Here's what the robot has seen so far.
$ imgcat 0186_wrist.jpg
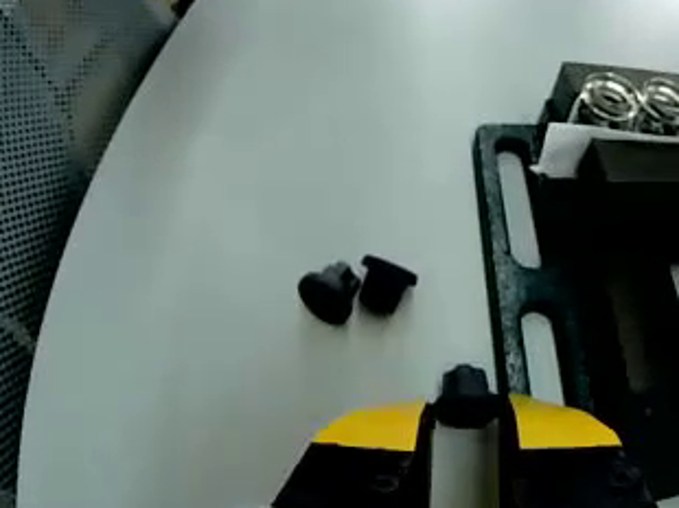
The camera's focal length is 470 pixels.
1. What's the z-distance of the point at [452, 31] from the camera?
Roughly 231 millimetres from the viewpoint.
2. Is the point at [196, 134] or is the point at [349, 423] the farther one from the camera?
My answer is the point at [196, 134].
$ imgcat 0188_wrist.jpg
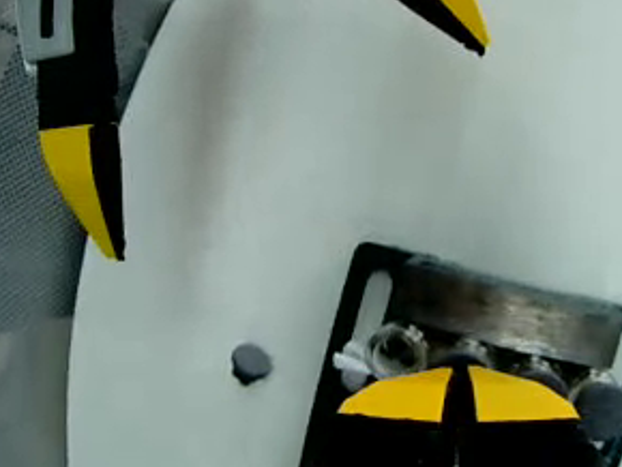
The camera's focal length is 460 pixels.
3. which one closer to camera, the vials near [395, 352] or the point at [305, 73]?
The vials near [395, 352] is in front.
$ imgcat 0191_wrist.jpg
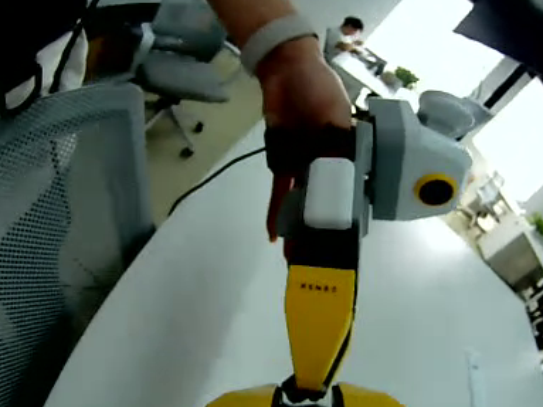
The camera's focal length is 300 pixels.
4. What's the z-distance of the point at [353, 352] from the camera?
That's 333 millimetres.
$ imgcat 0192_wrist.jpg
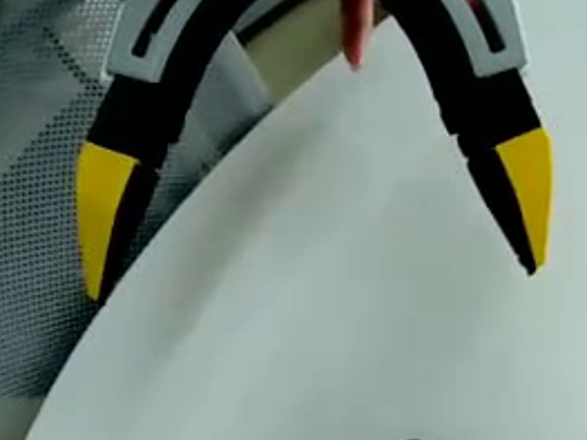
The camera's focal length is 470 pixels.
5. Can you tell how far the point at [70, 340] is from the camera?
289 millimetres or so.
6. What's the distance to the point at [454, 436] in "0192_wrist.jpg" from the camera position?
171 millimetres, roughly.
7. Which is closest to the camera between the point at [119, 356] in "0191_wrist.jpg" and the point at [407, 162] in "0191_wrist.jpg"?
Going with the point at [407, 162] in "0191_wrist.jpg".
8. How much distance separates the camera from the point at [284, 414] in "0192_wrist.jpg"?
195 millimetres.
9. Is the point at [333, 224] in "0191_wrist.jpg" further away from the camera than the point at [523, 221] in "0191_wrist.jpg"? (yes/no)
no
